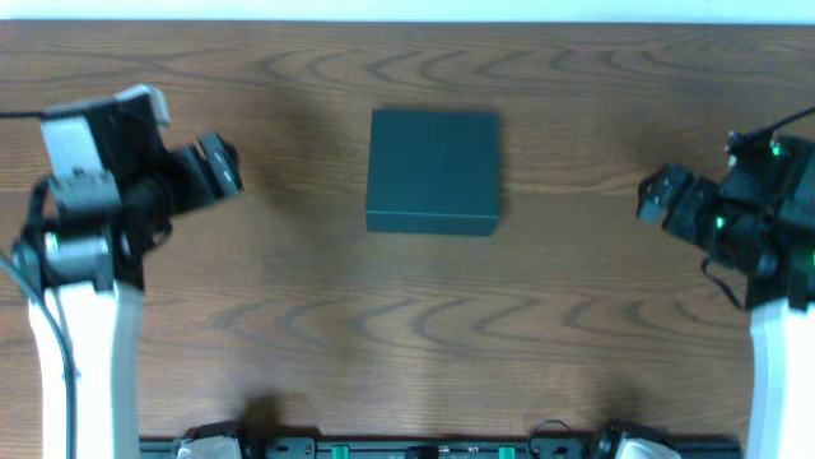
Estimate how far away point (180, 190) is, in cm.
58.1
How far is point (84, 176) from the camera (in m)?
0.46
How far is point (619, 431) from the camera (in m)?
0.69
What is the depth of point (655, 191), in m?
0.62
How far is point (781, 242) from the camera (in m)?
0.45
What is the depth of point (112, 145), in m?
0.48
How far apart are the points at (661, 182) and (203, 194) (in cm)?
48.1
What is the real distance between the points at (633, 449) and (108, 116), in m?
0.62
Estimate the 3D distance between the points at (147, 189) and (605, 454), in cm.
59.1
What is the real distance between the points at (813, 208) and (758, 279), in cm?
8.2
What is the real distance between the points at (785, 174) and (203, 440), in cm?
65.4
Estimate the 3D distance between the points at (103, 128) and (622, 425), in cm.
63.9
